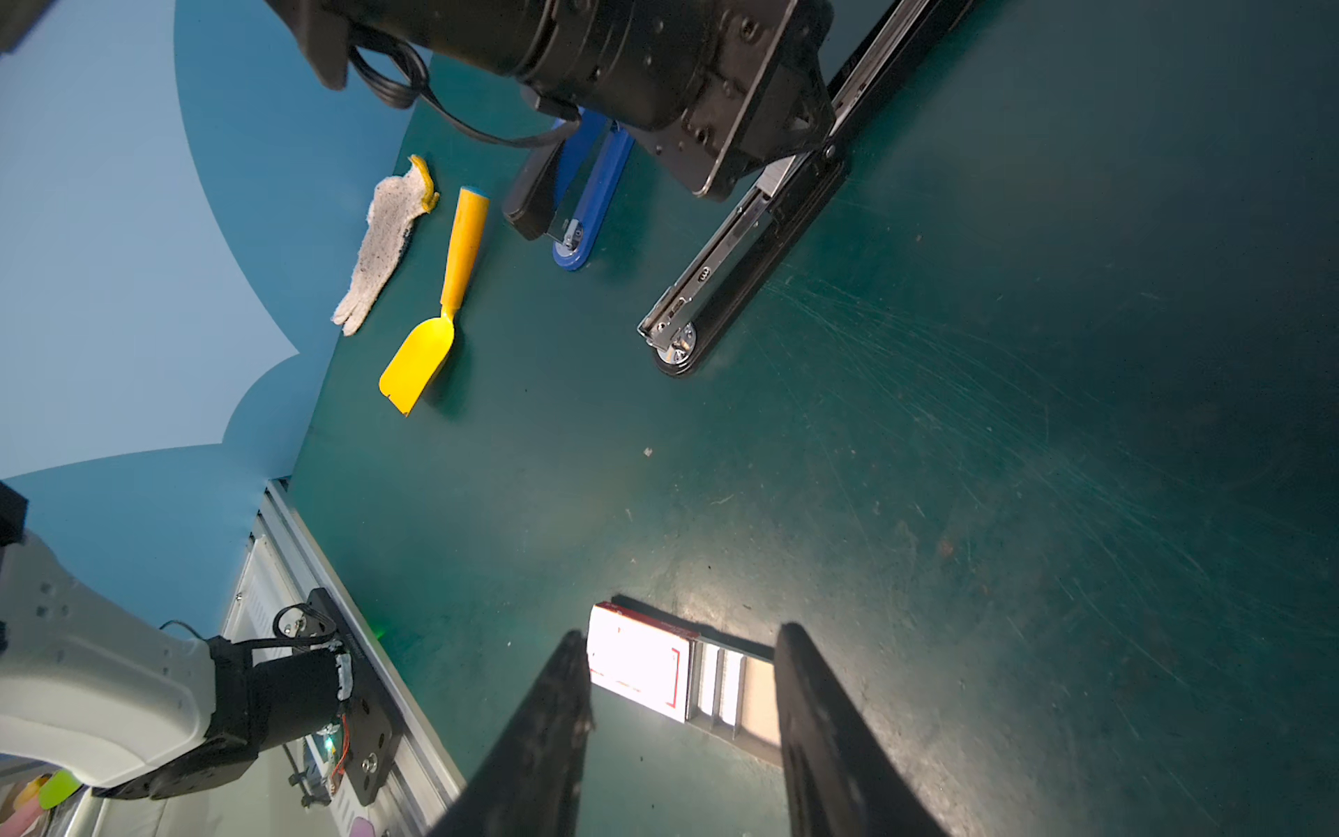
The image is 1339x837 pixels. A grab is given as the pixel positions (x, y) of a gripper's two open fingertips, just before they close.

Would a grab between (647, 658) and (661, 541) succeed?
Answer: No

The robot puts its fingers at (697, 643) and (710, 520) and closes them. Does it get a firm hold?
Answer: No

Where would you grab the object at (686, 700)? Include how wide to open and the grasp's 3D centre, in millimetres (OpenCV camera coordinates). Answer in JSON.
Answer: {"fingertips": [[656, 724], [673, 602]], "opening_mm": 62, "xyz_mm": [-5, 146, 263]}

